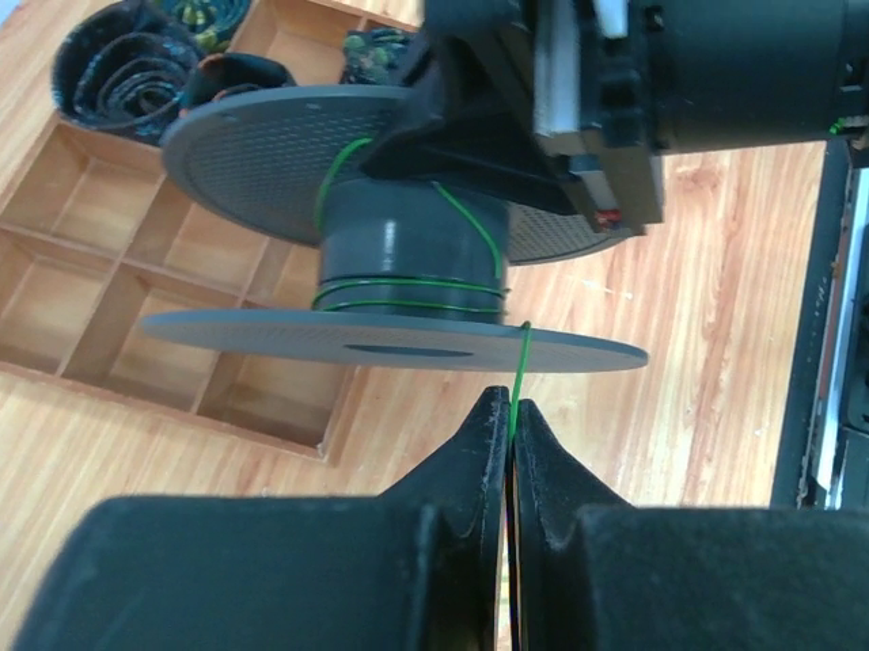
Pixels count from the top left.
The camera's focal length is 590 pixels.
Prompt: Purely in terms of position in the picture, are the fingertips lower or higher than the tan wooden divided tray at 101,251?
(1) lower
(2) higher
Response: 1

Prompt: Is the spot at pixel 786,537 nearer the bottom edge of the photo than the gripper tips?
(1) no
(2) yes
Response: 2

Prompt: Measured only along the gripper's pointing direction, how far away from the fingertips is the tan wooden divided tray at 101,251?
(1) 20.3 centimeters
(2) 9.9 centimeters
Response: 1

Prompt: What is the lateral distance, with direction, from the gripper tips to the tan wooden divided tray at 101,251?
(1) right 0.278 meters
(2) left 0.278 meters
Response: 2

